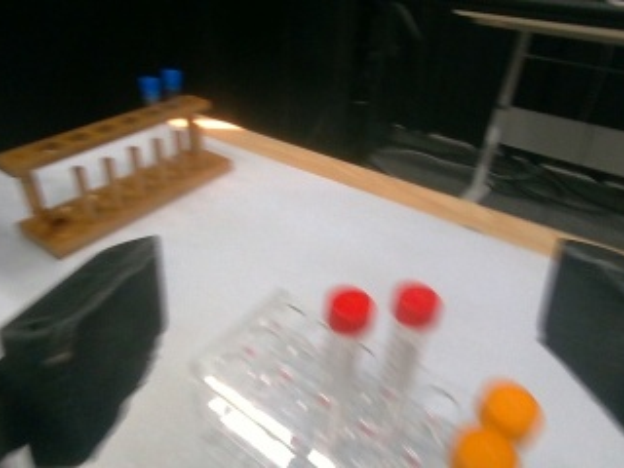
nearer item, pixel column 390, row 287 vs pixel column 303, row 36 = pixel column 390, row 287
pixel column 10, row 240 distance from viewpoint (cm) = 41
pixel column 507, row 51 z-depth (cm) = 194
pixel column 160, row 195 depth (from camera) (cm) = 47
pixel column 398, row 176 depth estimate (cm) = 194
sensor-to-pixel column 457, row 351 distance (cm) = 33
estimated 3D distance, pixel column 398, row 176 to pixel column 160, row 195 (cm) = 159
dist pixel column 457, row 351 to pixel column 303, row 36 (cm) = 144
